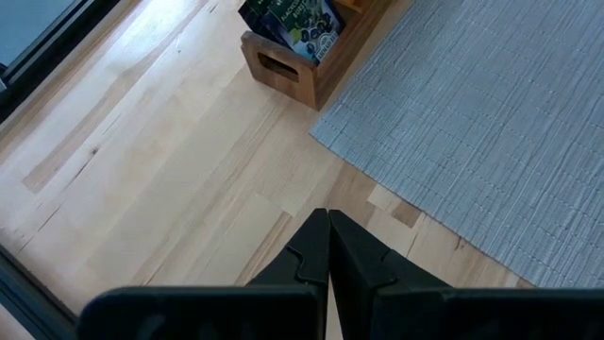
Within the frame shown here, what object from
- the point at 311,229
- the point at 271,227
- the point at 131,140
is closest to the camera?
the point at 311,229

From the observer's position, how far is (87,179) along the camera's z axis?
0.29 m

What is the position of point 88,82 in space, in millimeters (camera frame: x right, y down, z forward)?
(-232, -97, 326)

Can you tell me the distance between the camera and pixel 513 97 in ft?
0.98

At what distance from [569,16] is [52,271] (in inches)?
22.43

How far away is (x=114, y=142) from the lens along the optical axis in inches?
11.97

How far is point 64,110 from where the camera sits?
1.039 ft

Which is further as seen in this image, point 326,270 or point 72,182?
point 72,182

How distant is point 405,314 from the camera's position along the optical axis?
0.05m

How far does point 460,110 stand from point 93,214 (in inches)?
14.27

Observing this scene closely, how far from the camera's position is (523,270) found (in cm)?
25.2

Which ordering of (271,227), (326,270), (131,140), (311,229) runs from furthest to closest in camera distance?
1. (131,140)
2. (271,227)
3. (311,229)
4. (326,270)

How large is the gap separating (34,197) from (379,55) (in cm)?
37.0

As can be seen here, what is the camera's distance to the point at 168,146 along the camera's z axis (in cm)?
30.0

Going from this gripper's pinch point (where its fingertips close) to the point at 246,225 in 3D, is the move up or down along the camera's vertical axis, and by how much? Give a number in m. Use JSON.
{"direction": "down", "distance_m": 0.028}

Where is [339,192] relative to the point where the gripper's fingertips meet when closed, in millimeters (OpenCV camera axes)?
(22, -2, 169)

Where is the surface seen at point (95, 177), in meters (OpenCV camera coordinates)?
(-0.202, 0.004, 0.294)

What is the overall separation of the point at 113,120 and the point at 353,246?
322 mm

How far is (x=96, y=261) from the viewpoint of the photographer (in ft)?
0.89

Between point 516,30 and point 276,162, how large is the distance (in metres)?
0.29

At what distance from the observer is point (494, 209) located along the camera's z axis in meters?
0.27

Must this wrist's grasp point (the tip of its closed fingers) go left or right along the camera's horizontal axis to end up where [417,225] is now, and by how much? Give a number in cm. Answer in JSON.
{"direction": "right", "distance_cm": 8.9}

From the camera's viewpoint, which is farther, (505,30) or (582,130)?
(505,30)

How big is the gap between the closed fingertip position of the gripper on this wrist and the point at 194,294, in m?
0.08

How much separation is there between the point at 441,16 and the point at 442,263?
26.0 cm

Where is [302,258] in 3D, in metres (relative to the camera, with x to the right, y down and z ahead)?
(0.000, 0.019, 0.069)

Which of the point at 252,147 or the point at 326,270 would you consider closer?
the point at 326,270
